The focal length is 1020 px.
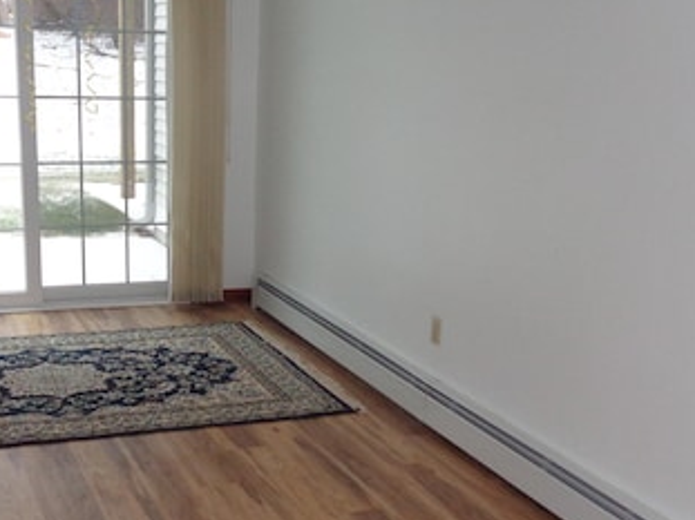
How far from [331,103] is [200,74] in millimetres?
1070

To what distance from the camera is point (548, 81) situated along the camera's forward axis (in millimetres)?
3438

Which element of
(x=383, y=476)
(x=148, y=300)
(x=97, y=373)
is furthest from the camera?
(x=148, y=300)

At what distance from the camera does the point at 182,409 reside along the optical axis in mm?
4205

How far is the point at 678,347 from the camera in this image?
9.45 ft

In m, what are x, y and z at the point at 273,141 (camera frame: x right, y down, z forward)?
(-0.43, -0.67, 5.90)

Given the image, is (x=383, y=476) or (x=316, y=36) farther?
(x=316, y=36)

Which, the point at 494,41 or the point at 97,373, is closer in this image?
the point at 494,41

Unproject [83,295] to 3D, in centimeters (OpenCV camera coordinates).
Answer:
(-155, 21, 595)

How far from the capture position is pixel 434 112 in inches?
164

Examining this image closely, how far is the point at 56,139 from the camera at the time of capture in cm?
569

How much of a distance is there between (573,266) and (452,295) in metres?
0.81

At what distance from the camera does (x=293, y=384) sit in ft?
15.1

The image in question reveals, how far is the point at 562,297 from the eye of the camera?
134 inches

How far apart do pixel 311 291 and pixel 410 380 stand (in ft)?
4.16

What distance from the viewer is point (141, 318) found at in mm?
5733

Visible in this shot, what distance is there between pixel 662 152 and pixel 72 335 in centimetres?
335

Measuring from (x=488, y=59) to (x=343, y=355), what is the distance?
5.83 ft

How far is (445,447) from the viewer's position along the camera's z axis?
3.97 metres

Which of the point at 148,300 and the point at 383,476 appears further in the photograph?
the point at 148,300

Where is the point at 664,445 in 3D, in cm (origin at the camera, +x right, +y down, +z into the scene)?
(92, 54, 293)

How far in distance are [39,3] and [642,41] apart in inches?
143

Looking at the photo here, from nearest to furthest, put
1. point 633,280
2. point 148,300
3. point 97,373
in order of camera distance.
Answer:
point 633,280 < point 97,373 < point 148,300
